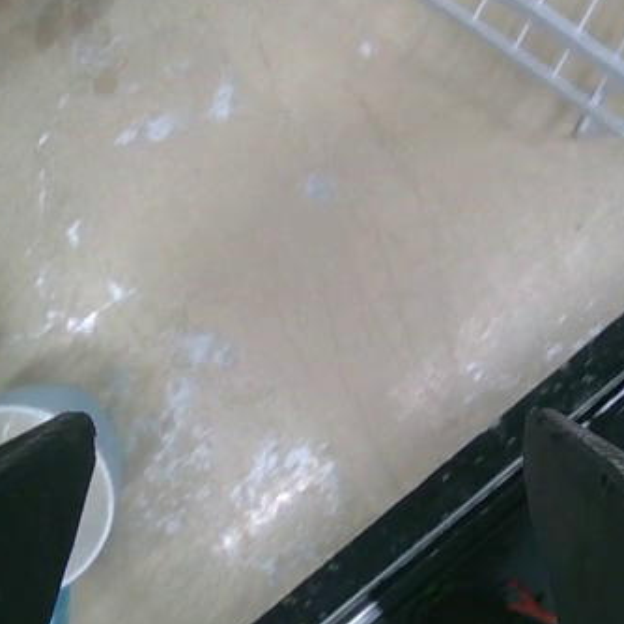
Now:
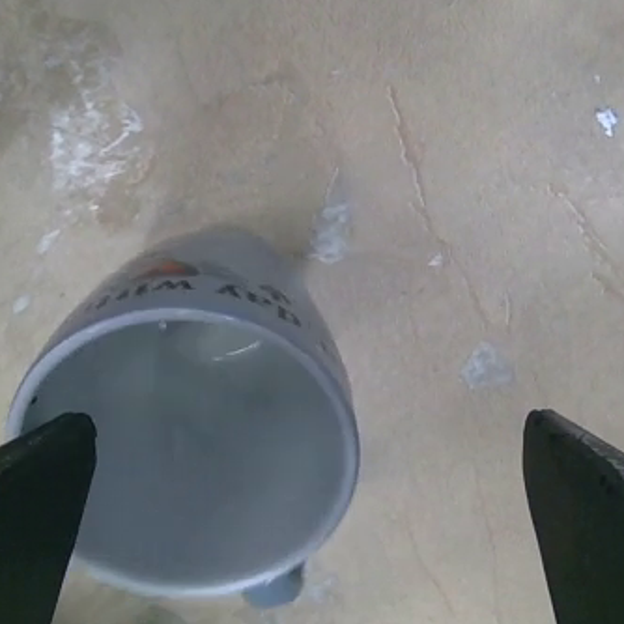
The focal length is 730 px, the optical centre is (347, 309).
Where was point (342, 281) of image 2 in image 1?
[231, 131]
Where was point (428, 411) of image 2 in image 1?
[285, 218]
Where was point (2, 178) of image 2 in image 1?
[43, 64]
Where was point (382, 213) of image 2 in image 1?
[251, 93]
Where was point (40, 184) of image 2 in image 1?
[63, 68]
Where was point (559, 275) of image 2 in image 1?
[352, 133]
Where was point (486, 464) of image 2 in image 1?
[323, 257]
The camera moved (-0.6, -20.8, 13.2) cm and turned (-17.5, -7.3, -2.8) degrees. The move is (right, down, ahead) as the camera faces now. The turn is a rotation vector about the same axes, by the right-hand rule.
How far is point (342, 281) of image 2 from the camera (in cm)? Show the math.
Match in image 1: (231, 131)
Lens distortion: small
Without the rotation = (231, 131) rotated by (17.5, 7.3, 2.8) degrees = (332, -133)
Disparity in y = -133 − 281 = -414 px
Pixels from centre = -133 − 309 = -442 px
Depth = (focal length × move down − pixels from centre × move ahead) ÷ disparity = (730 × (-20.8) − (-442) × 13.2) ÷ (-414) = (-15184 − (-5834.4)) ÷ (-414) = -9349.6 ÷ (-414) = 22.6 cm
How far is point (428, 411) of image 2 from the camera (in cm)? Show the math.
Match in image 1: (285, 218)
Lens distortion: small
Without the rotation = (285, 218) rotated by (17.5, 7.3, 2.8) degrees = (388, -26)
Disparity in y = -26 − 411 = -437 px
Pixels from centre = -26 − 309 = -335 px
Depth = (focal length × move down − pixels from centre × move ahead) ÷ disparity = (730 × (-20.8) − (-335) × 13.2) ÷ (-437) = (-15184 − (-4422)) ÷ (-437) = -10762 ÷ (-437) = 24.6 cm
